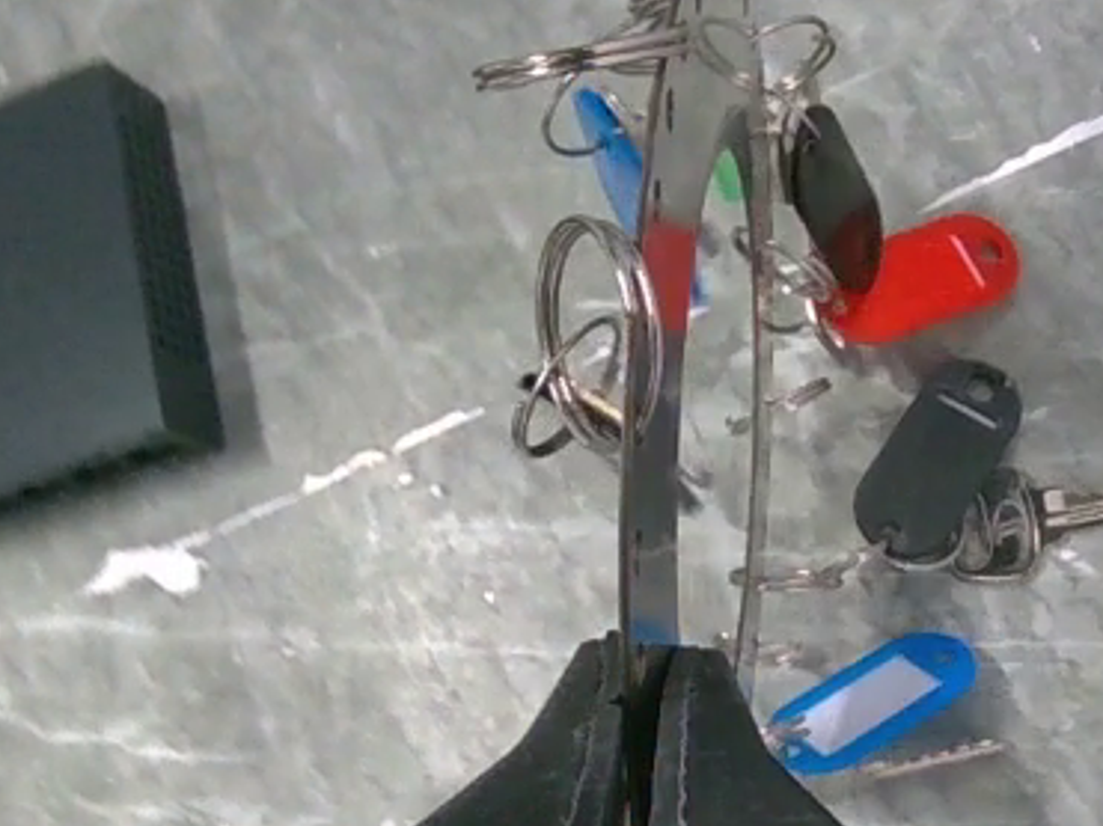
Nudging the blue-tagged key seen at column 869, row 705 so it sits nearer the image's vertical centre line means moving it which way, right or left?
=> left
Suppose the photo fades out column by column, beginning on the right. Is the dark key seen at column 937, row 459 gone before the middle of the picture?
=> yes
Discarding the one that sits higher in the picture, which of the dark key seen at column 937, row 459 or the blue-tagged key seen at column 869, row 705 is kept?
=> the blue-tagged key
A hand reaching in from which edge of the photo is more likely to knock the blue-tagged key seen at column 869, row 705, left or right?
=> right
